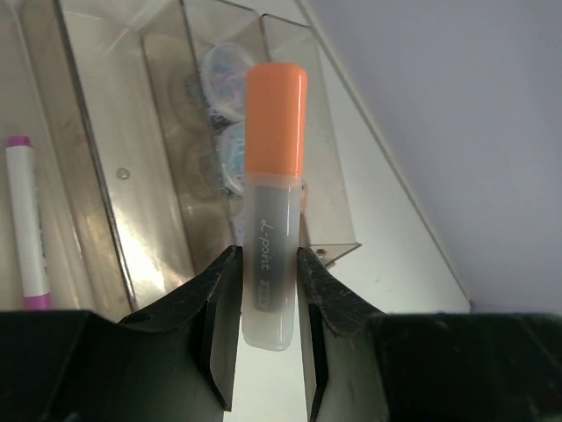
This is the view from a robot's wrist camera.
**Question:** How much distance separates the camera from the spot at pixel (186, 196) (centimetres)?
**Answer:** About 26.8 centimetres

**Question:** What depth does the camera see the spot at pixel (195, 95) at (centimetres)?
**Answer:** About 24.0 centimetres

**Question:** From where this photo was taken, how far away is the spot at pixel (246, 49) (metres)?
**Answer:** About 0.276 metres

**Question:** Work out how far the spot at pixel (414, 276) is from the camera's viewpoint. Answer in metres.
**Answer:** About 0.616 metres

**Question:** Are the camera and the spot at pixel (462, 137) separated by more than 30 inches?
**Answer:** No

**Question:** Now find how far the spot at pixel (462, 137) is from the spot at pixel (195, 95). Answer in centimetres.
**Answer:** About 45.4 centimetres

